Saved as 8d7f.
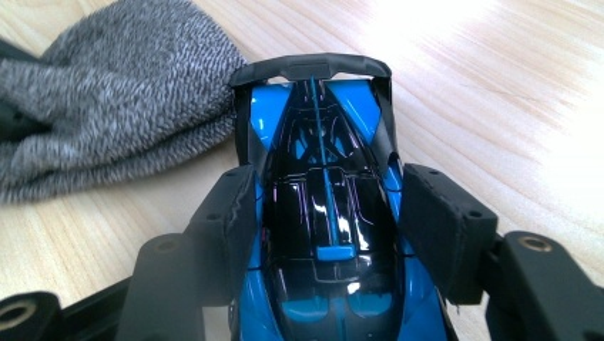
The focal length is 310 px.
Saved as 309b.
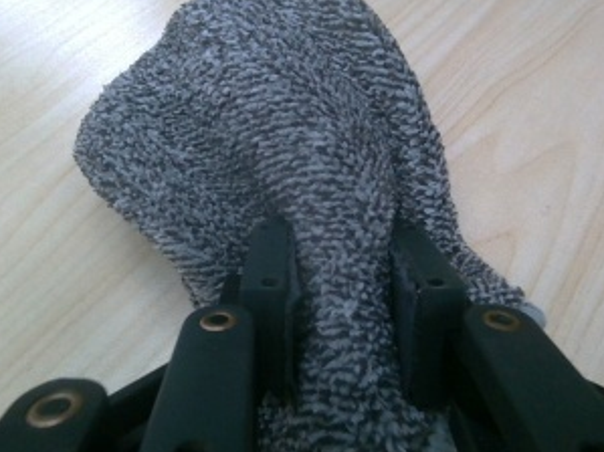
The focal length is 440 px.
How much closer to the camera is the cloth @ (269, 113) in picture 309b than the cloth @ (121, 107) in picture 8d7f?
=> 1.4 in
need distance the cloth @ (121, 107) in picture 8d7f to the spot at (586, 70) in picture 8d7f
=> ~9.7 in
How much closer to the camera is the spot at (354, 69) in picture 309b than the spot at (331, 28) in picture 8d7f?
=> 4.1 in
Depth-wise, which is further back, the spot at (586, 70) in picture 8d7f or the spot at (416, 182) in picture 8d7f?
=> the spot at (586, 70) in picture 8d7f
